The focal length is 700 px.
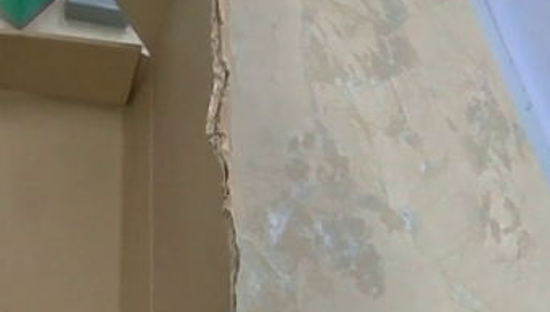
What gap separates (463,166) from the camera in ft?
1.806

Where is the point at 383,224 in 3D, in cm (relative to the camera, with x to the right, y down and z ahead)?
(7.7, 5.0, 50.6)

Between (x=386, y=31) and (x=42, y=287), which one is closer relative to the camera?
(x=42, y=287)

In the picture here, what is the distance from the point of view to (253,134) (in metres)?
0.493

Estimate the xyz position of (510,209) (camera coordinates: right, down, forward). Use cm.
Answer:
(18.3, 4.3, 55.2)

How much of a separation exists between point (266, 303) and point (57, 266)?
0.445 feet

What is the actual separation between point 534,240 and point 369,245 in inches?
5.76

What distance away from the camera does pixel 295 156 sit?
499mm

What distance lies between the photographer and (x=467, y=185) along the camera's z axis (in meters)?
0.545

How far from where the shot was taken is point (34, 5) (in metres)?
0.448

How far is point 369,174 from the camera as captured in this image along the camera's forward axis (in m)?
0.516

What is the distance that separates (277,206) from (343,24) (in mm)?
165

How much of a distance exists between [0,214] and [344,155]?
0.242m

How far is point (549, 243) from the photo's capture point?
1.817ft

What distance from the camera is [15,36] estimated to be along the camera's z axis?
39.3 centimetres

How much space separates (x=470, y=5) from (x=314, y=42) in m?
0.161

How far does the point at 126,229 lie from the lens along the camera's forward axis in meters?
0.424

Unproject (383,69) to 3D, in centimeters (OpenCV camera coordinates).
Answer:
(8.4, -6.6, 55.5)

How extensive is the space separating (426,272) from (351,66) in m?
0.165
